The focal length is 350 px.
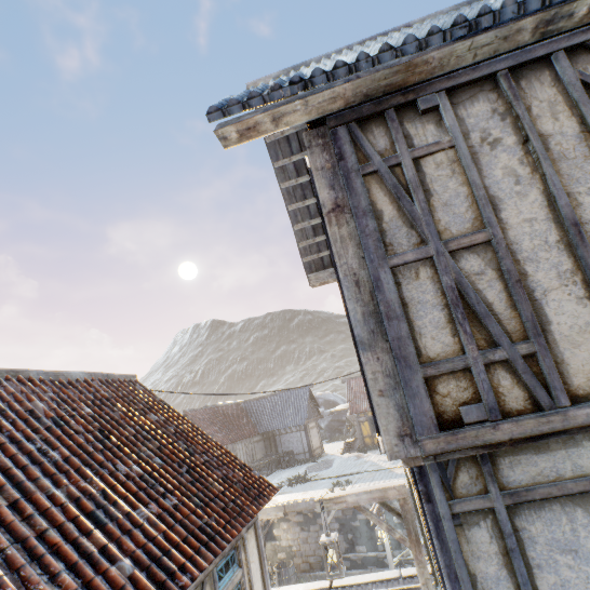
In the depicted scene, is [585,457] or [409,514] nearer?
[585,457]

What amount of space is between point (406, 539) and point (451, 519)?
125 inches

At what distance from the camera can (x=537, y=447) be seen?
2.76m

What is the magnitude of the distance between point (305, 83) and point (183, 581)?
195 inches

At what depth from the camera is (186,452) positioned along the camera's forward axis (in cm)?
618

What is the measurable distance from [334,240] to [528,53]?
2.27 m

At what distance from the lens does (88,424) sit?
5437 millimetres

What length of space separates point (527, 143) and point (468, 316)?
1.53 meters

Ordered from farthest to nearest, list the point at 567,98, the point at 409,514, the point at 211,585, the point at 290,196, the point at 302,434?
the point at 302,434
the point at 290,196
the point at 409,514
the point at 211,585
the point at 567,98

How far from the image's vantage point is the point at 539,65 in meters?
3.00

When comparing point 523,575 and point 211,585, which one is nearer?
point 523,575

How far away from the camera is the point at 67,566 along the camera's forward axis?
3.05 m

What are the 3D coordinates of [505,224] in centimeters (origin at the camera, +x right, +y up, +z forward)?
(166, 55, 272)

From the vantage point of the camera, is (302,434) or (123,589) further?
(302,434)

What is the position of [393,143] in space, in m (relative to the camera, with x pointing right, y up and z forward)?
(0.88, 1.34, 3.12)

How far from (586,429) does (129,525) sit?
4.51m

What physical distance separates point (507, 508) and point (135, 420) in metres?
5.92

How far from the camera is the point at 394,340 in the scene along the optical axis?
2.64 meters

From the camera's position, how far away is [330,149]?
3292mm

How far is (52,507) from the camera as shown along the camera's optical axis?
3506 millimetres

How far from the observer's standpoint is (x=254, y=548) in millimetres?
5412

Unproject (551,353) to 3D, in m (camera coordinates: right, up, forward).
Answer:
(1.84, -0.42, 2.41)

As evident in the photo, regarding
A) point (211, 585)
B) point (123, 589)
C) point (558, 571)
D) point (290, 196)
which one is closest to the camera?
point (558, 571)
